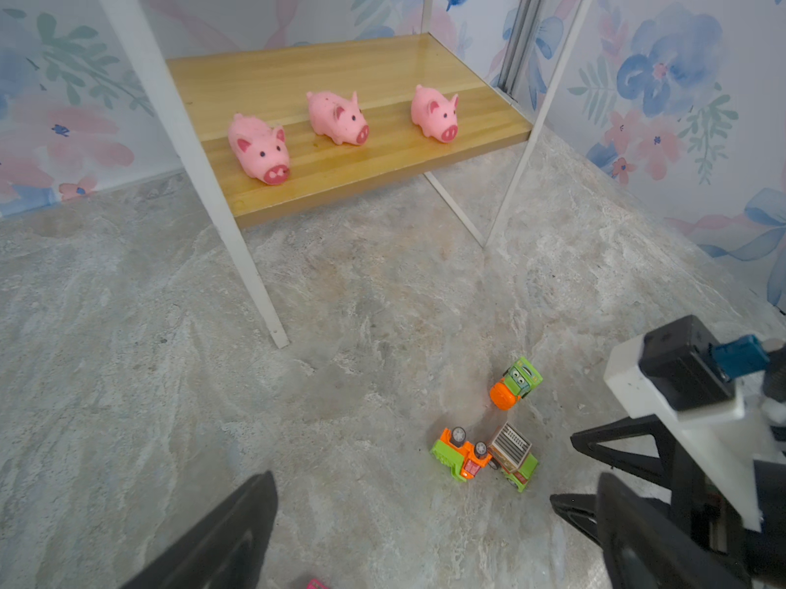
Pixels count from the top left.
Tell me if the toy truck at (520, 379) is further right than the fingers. Yes.
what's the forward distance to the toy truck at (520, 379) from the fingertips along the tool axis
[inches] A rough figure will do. To be level with the toy truck at (520, 379), the gripper must still advance 7 in.
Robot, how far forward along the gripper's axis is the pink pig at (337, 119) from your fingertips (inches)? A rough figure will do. In the pointing direction, the distance still to close between the jaws and the pink pig at (337, 119) is 8 in.
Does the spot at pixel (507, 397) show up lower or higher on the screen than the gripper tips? The spot at pixel (507, 397) is higher in the shot.
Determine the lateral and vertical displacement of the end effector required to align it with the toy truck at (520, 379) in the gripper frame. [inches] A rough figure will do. The sideways and vertical offset from the gripper's axis to the toy truck at (520, 379) is 3 in right and 5 in down.
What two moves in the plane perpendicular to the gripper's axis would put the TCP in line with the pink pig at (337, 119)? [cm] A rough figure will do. To line the gripper up with the pink pig at (337, 119) in its own frame, it should move 7 cm left and 9 cm up.
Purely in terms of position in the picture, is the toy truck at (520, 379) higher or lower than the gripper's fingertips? In the picture, the toy truck at (520, 379) appears higher than the gripper's fingertips.
